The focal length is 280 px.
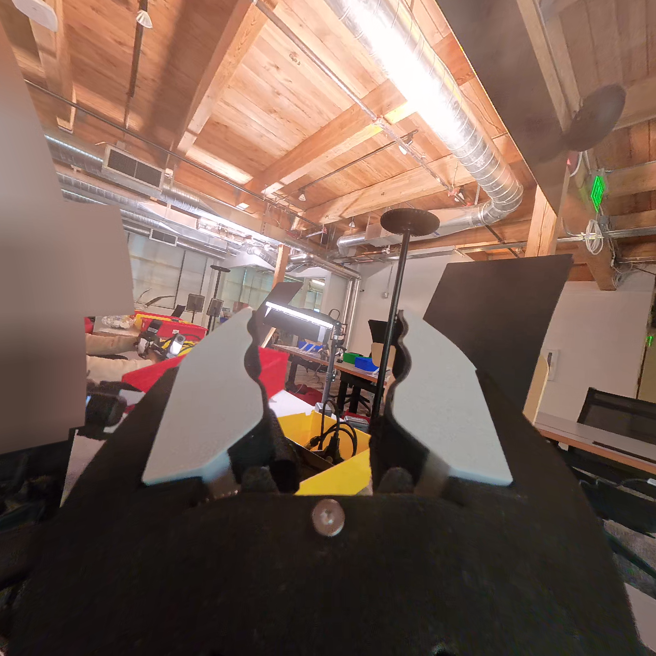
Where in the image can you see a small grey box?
(355, 422)

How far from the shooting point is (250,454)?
2.73 inches

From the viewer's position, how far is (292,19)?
7.200 feet

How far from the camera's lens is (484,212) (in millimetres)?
3130

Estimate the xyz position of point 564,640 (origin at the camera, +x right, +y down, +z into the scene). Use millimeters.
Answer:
(32, 43, 38)

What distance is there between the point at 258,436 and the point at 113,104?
542.3 cm

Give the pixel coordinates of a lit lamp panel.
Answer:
[298, 314]

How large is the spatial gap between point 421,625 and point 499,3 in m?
2.422

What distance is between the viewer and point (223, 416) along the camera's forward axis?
73 millimetres

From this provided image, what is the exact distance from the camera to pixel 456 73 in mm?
2087

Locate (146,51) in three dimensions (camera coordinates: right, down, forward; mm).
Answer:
(-1820, -2766, 2753)

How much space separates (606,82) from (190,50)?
145.39 inches

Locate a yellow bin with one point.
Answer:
(333, 476)

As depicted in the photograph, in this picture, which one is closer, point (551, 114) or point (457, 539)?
point (457, 539)

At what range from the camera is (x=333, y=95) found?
2.851 m

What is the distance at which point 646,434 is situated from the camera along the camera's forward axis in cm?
169.3

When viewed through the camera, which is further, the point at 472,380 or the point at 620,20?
the point at 620,20

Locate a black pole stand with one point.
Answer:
(394, 319)

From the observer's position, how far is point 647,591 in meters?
1.467

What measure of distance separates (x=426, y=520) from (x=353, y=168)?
4648 millimetres

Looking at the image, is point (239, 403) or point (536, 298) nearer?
point (239, 403)
